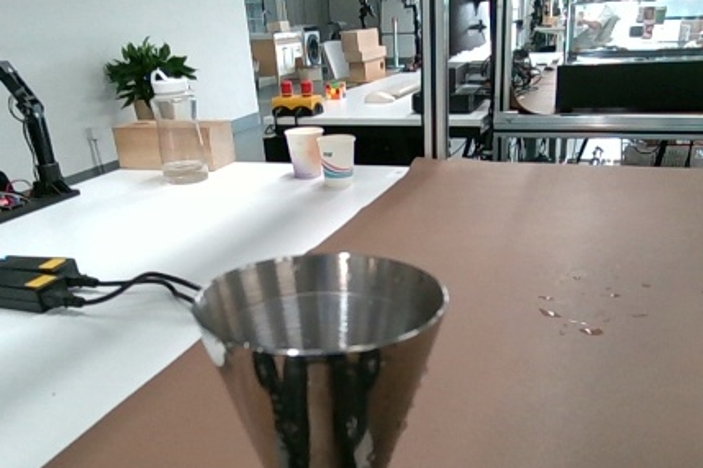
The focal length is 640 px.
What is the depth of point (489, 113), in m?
1.812
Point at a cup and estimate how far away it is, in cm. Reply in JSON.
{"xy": [303, 148], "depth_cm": 119.9}
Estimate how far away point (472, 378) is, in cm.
53.0
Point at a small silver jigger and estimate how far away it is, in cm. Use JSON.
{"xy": [361, 313], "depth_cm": 13.9}
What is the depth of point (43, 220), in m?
1.066
